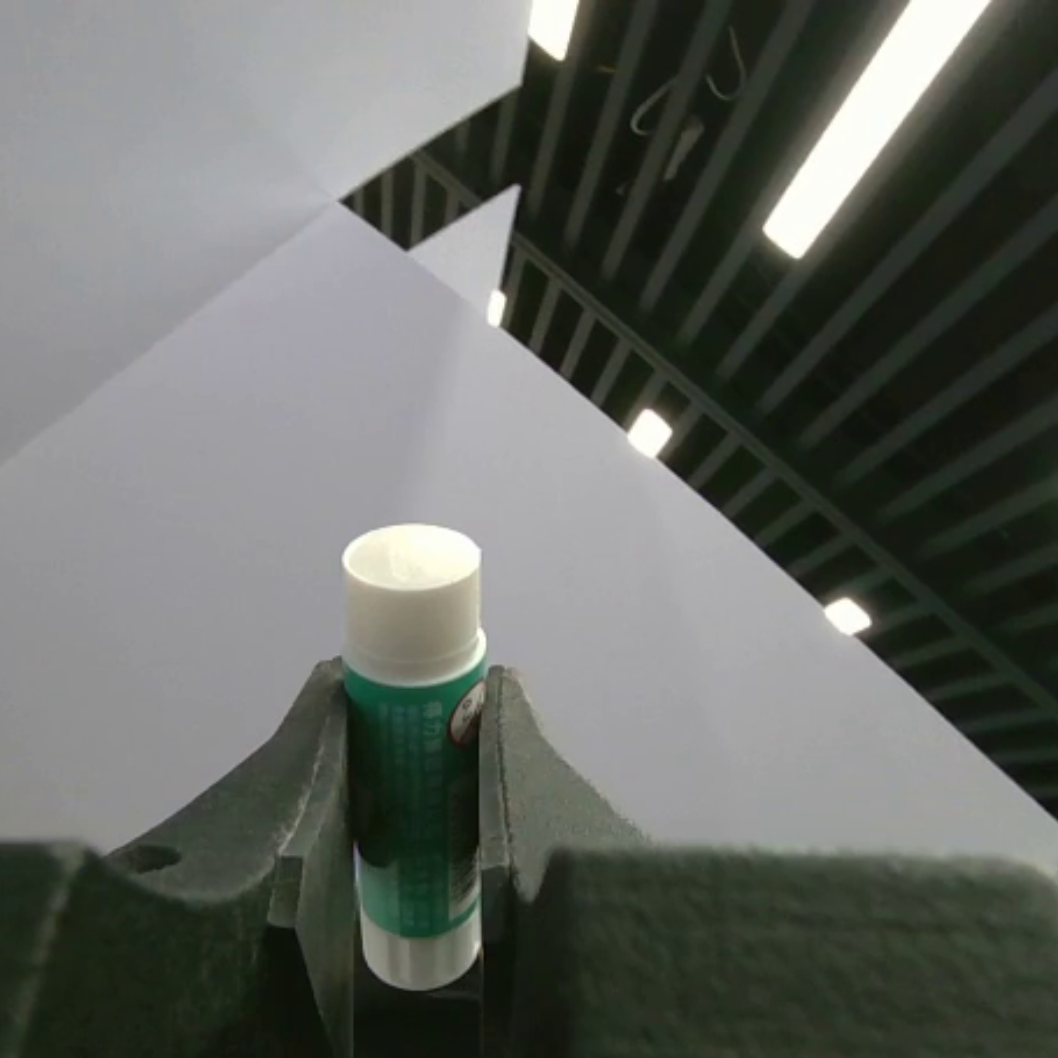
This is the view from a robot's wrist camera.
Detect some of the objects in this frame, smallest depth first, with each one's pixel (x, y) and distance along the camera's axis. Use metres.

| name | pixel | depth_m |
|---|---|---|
| rectangular ceiling light | [926, 33] | 1.547 |
| rectangular ceiling light | [845, 615] | 3.096 |
| rectangular ceiling light | [649, 433] | 3.187 |

